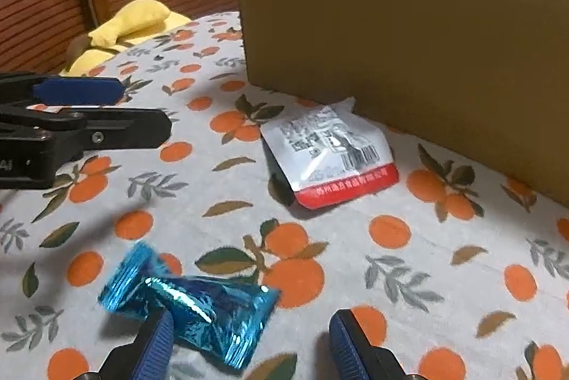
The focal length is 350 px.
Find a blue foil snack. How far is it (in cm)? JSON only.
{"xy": [217, 315], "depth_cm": 12.3}
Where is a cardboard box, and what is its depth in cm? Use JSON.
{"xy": [467, 53], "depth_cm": 14.2}
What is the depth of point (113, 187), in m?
0.19
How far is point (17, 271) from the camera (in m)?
0.16
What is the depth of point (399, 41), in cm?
16.4
